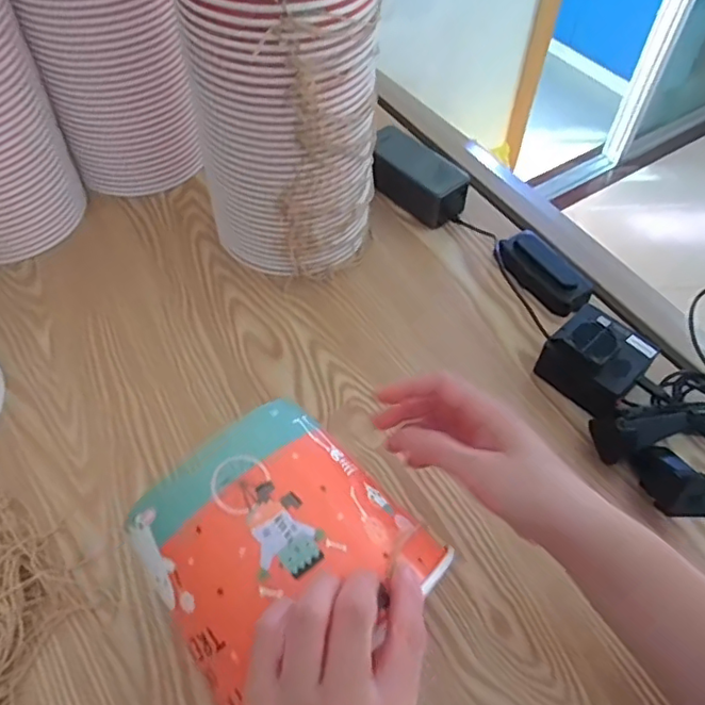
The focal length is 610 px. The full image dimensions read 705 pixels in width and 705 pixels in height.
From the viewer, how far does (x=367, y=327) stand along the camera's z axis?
0.60 m

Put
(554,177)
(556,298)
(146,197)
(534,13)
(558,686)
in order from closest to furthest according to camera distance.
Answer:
(558,686), (556,298), (146,197), (534,13), (554,177)

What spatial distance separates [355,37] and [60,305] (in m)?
0.38

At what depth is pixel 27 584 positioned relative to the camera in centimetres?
44.5

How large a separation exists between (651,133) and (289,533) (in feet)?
6.97

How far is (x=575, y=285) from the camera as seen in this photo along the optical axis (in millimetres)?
616

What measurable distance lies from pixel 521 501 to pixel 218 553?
167mm

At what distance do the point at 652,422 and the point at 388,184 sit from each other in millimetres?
381

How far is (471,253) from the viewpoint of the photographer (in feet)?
2.20

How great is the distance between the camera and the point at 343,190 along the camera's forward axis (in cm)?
57.1

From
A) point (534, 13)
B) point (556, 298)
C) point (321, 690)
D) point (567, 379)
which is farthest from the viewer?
point (534, 13)

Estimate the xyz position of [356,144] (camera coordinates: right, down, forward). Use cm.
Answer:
(0.3, -18.8, 55.5)

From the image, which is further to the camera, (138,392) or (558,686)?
(138,392)

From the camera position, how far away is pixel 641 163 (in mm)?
2086

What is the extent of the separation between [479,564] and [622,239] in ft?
5.61

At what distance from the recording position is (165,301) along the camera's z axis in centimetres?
61.3

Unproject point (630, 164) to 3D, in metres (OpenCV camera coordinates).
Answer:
(0.949, -0.641, 2.094)

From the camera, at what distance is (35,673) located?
0.41m

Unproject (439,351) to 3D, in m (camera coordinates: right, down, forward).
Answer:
(0.083, -0.001, 0.586)

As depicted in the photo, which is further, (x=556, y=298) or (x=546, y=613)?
(x=556, y=298)

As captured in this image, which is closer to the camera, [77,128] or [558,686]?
[558,686]

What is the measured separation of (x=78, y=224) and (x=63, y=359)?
181 mm

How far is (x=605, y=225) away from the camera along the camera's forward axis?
6.251 feet
